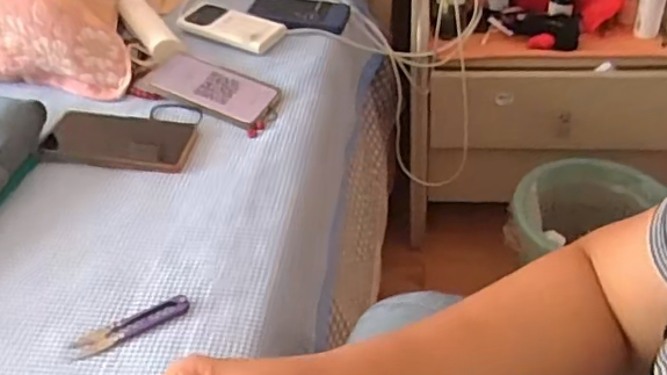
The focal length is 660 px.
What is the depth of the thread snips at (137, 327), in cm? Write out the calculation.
Endpoints: (72, 353), (190, 303)
Actual size ≈ 11.2 cm
Size in the image = √((190 - 72)² + (353 - 303)²) = 128 px
Depth = focal length · actual size / size in the image = 660 · 11.2 / 128 = 57.7 cm
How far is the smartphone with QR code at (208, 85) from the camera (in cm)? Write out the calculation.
Endpoints: (154, 67), (271, 111)
Actual size ≈ 15.7 cm
Size in the image = √((271 - 154)² + (111 - 67)²) = 125 px
Depth = focal length · actual size / size in the image = 660 · 15.7 / 125 = 82.9 cm
